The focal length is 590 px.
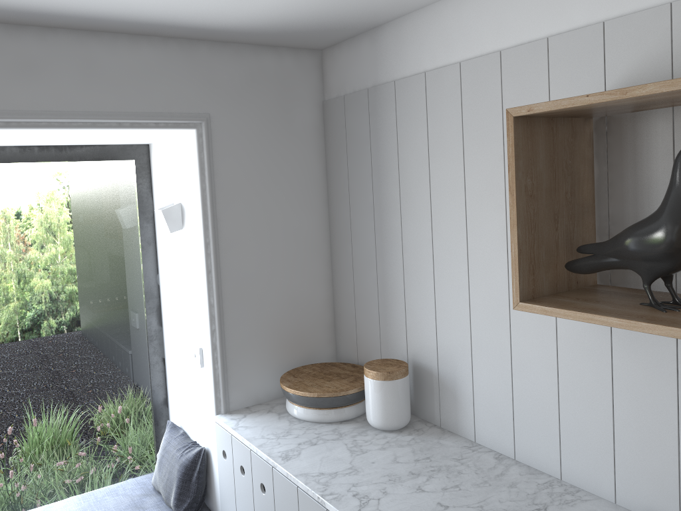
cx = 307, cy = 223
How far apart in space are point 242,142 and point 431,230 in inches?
31.5

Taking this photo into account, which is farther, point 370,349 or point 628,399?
point 370,349

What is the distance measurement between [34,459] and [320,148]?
1756 mm

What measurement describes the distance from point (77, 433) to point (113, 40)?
65.0 inches

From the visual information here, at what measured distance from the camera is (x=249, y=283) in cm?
229

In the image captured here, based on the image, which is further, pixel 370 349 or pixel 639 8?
pixel 370 349

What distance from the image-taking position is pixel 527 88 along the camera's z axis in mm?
1596

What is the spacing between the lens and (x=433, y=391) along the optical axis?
201 centimetres

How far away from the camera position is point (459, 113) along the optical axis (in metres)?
1.81

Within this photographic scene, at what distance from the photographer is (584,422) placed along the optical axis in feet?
5.02

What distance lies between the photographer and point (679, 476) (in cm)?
134

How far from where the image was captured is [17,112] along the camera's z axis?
6.05 feet

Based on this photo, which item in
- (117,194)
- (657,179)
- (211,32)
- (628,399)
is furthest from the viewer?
(117,194)

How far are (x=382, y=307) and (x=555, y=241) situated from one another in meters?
0.93

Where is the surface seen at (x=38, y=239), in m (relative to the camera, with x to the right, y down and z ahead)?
(-1.11, 0.06, 2.43)

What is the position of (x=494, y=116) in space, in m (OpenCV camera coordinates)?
(0.54, -0.31, 1.70)

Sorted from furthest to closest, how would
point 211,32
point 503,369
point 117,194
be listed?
point 117,194
point 211,32
point 503,369

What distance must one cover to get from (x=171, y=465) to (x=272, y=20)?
1763 millimetres

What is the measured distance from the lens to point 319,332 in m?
2.46

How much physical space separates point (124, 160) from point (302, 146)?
0.82m

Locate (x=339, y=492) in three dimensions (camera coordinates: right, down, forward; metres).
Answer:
(0.09, 0.74, 1.61)

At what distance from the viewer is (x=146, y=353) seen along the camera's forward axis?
2684 millimetres

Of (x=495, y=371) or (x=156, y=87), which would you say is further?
(x=156, y=87)
